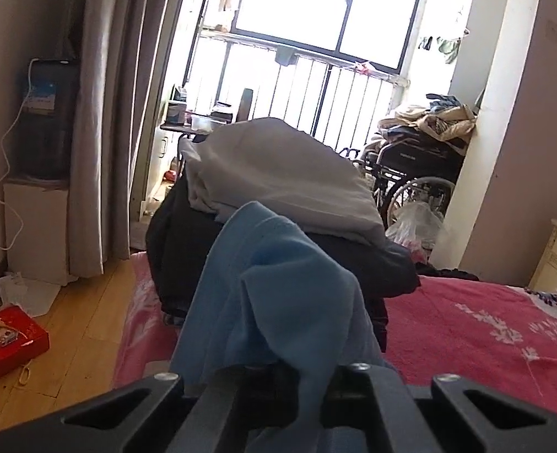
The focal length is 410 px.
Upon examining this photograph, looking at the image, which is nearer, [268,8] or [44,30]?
[44,30]

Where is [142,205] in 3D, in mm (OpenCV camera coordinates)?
(-657, -104, 1917)

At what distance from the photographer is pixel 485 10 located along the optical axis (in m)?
2.12

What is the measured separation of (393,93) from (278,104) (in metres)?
0.97

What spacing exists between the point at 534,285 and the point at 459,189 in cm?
61.6

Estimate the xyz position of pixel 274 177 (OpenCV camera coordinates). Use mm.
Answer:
(-5, -56, 467)

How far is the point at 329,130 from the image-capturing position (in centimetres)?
338.2

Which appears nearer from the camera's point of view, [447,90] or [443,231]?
[443,231]

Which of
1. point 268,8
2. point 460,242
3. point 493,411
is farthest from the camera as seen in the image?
point 268,8

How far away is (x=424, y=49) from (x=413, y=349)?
3.08m

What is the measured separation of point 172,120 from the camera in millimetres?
2034

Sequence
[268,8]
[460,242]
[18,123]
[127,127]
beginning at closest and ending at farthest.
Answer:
[18,123] < [127,127] < [460,242] < [268,8]

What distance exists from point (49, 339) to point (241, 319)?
1118mm

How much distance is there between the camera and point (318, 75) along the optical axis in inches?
127.78

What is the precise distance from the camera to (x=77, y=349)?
104.8 centimetres

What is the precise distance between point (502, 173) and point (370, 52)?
1.95 meters

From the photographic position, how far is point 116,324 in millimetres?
1209

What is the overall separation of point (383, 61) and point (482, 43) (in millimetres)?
1110

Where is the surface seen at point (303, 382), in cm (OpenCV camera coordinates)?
(0.6, 4.2, 10.5)

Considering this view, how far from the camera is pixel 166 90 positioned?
6.387 ft

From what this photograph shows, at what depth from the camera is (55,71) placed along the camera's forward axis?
1116 millimetres

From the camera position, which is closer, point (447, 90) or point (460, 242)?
point (460, 242)

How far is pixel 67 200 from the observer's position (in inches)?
48.94
